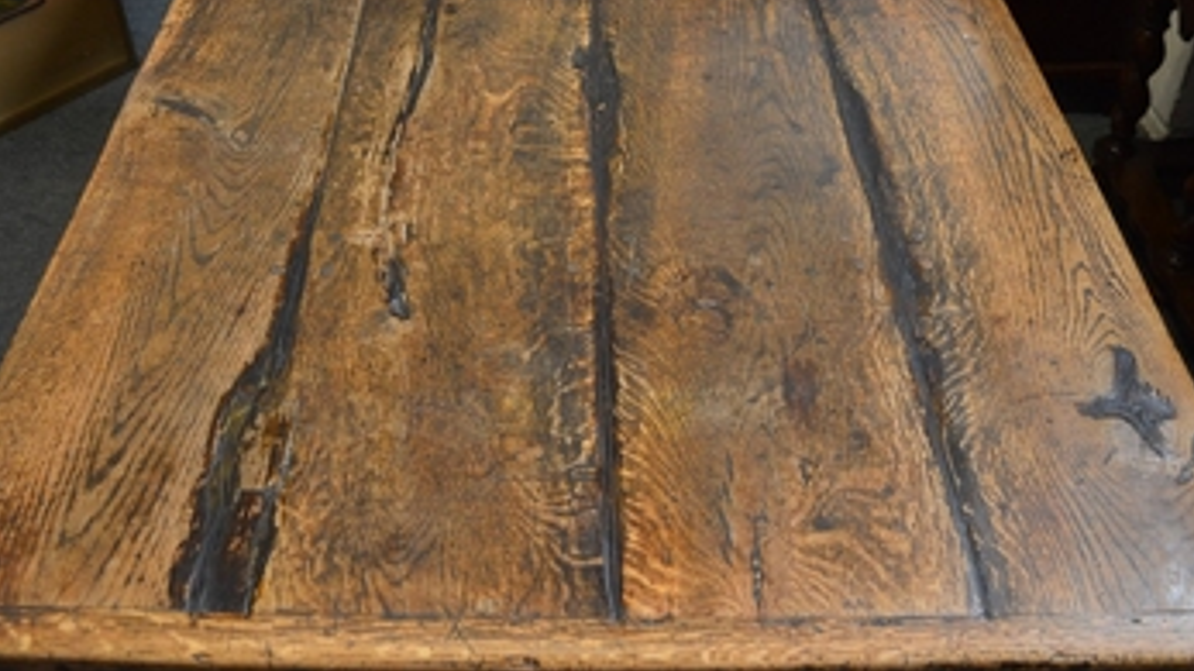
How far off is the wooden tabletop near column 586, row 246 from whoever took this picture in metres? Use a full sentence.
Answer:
The wooden tabletop near column 586, row 246 appears at a camera distance of 1.72 metres.
